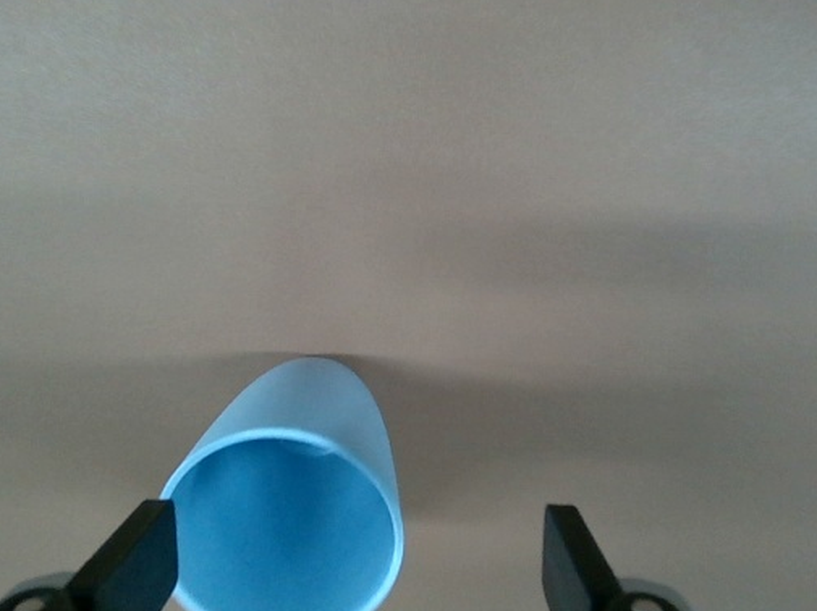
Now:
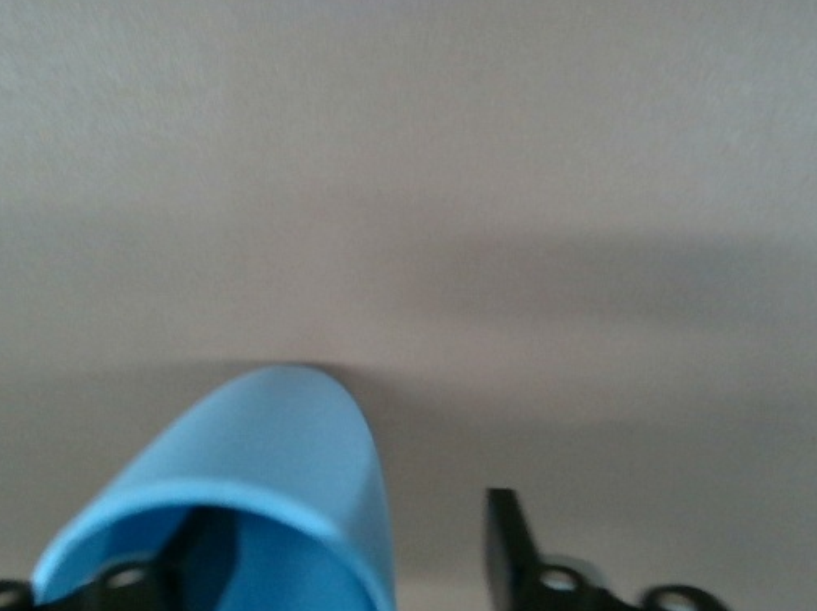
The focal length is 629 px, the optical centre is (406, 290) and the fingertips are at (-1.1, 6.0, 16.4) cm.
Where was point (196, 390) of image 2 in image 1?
[233, 381]
